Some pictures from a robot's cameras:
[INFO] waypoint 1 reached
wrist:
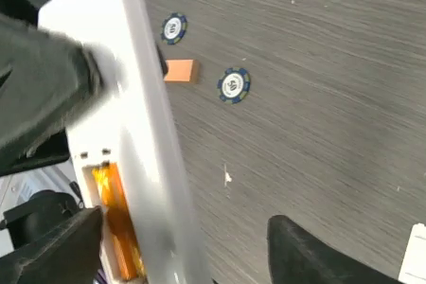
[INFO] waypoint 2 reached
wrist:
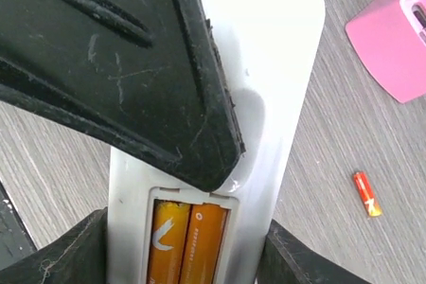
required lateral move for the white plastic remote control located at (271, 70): right
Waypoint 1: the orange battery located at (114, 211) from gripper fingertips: 0.025 m
